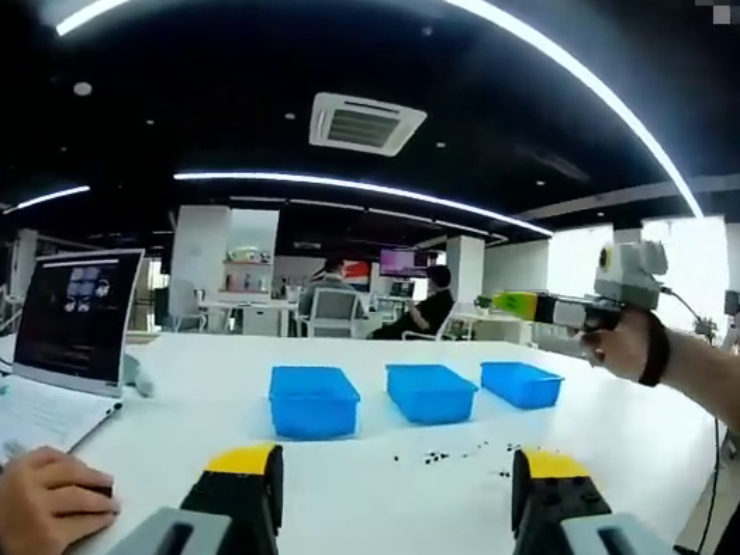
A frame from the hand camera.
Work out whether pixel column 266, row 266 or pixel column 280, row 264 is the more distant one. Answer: pixel column 280, row 264
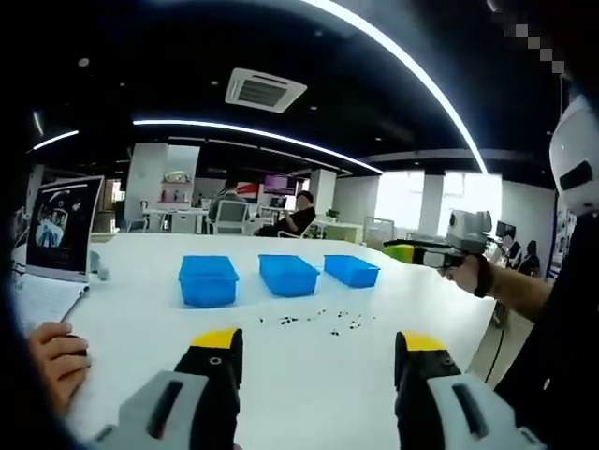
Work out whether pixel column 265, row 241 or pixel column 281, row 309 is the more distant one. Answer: pixel column 265, row 241
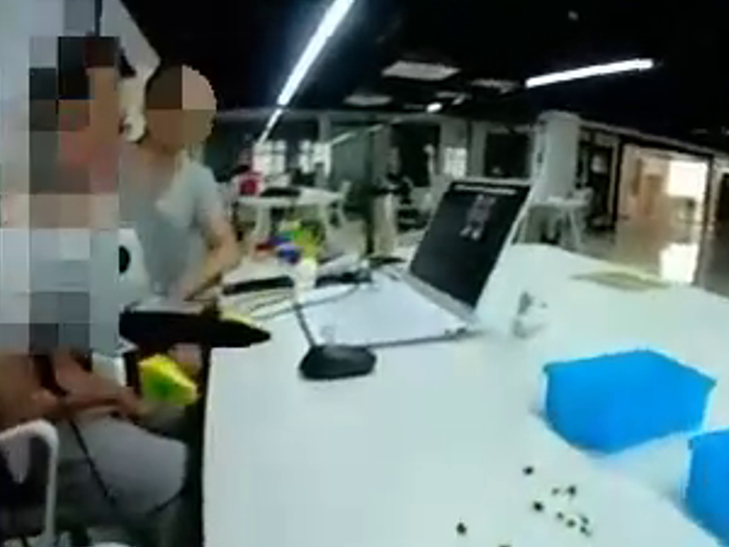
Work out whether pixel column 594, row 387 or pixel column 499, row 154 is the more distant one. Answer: pixel column 499, row 154
